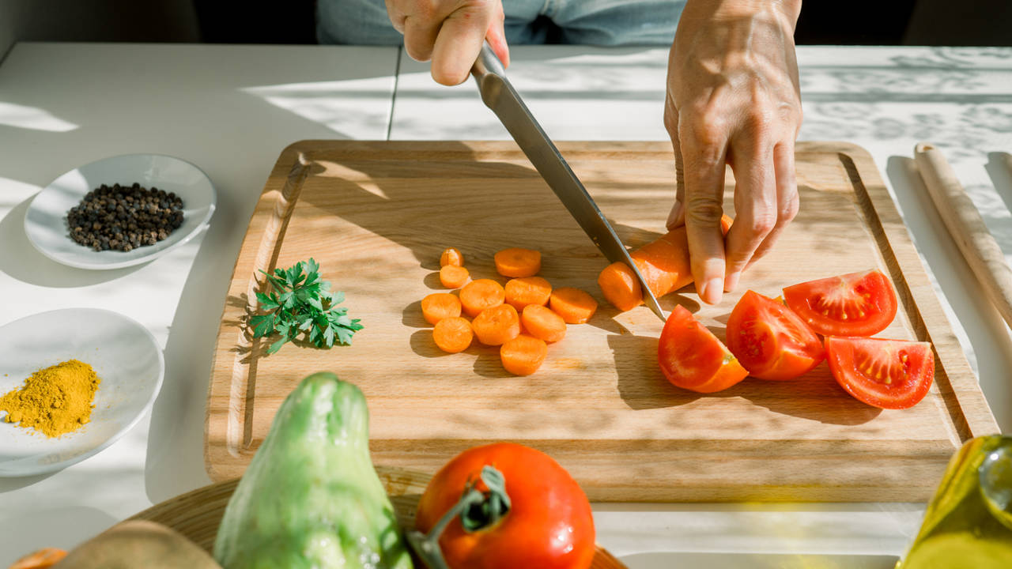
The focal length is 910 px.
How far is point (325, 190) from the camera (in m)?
0.576
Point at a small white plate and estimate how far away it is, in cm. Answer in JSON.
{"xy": [122, 174], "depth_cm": 57.8}
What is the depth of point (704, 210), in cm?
48.9
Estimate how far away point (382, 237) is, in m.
0.547
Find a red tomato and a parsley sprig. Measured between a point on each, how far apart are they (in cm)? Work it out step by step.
Red tomato: at (845, 303), depth: about 48.2 cm
Parsley sprig: at (303, 309), depth: about 48.6 cm
Offset in the image plane: about 28.9 cm
Depth offset = 48.6 - 48.2 = 0.4 cm
Total distance = sqrt(offset in the image plane^2 + depth offset^2) = sqrt(28.9^2 + 0.4^2) = 28.9 cm
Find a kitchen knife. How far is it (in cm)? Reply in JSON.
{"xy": [552, 165], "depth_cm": 52.4}
